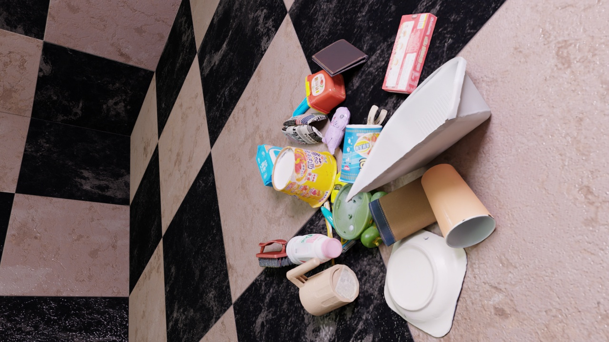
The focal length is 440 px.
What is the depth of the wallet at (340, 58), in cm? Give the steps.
Opposite edges: (312, 58), (368, 56)
Real span across the view ~ 13.1 cm
Span in pixels = sqrt((368 - 312)**2 + (58 - 56)**2) = 56 px
Distance = focal length * real span / span in pixels = 440 * 13.1 / 56 = 102.9 cm
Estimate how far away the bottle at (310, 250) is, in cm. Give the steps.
Opposite edges: (285, 251), (342, 247)
Real span across the view ~ 12.5 cm
Span in pixels = sqrt((342 - 285)**2 + (251 - 247)**2) = 57 px
Distance = focal length * real span / span in pixels = 440 * 12.5 / 57 = 96.5 cm
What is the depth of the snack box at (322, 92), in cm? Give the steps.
Opposite edges: (324, 70), (324, 113)
Real span across the view ~ 10.5 cm
Span in pixels = 113 - 70 = 43 px
Distance = focal length * real span / span in pixels = 440 * 10.5 / 43 = 107.4 cm
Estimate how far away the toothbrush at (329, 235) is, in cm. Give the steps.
Opposite edges: (325, 201), (335, 263)
Real span across the view ~ 14.3 cm
Span in pixels = sqrt((335 - 325)**2 + (263 - 201)**2) = 63 px
Distance = focal length * real span / span in pixels = 440 * 14.3 / 63 = 99.9 cm
